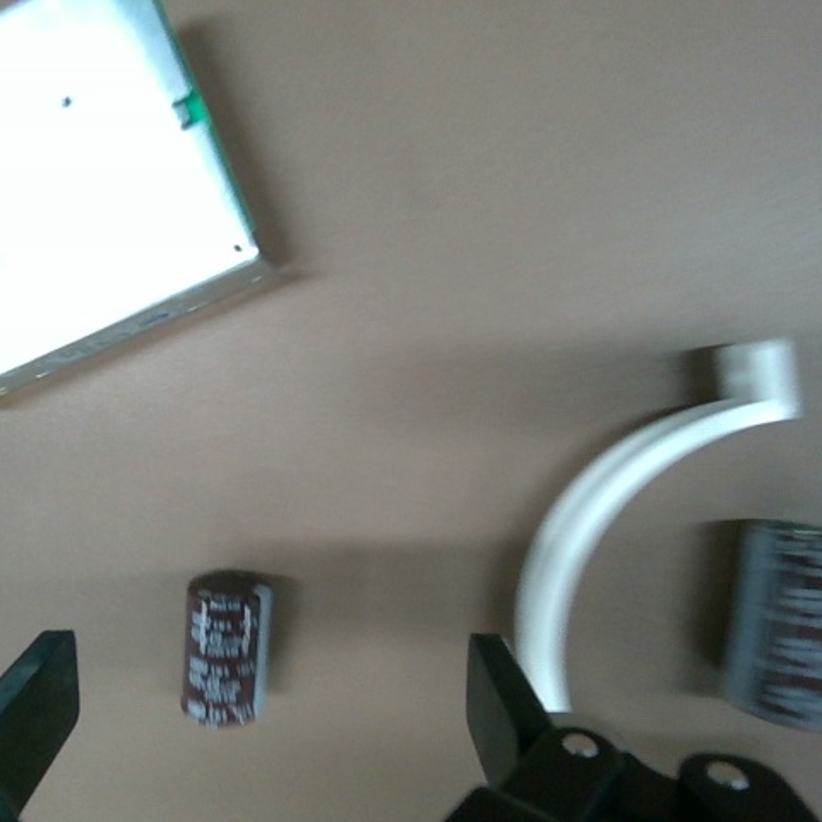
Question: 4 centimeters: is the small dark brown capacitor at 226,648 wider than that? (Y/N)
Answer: N

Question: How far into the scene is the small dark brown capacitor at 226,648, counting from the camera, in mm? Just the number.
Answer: 226

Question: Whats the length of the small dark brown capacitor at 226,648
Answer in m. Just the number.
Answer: 0.054

